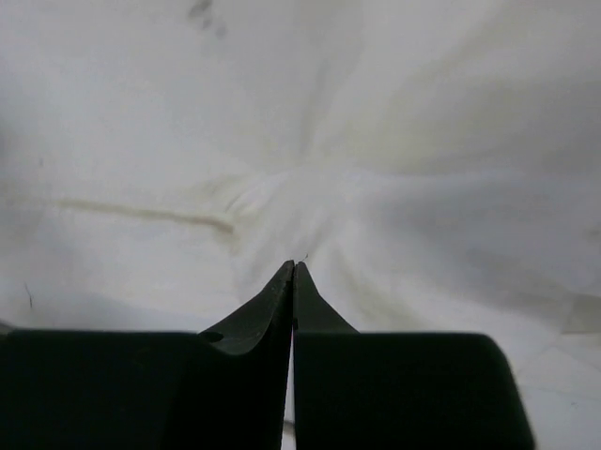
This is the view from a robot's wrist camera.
the surface at (454, 180)-to-surface at (525, 354) depth gap	3.6 cm
camera range to the cream cloth near (423, 187)	18.1 cm
dist the surface at (525, 354) to the cream cloth near (423, 187)	11.9 cm
farther from camera (the surface at (531, 352) vs the surface at (31, 323))	the surface at (31, 323)
estimated 3D distance, the surface at (31, 323) to the surface at (536, 325)	54.9 cm
the surface at (217, 180) camera range	22.5 cm
the surface at (536, 325) depth estimate	19.7 cm
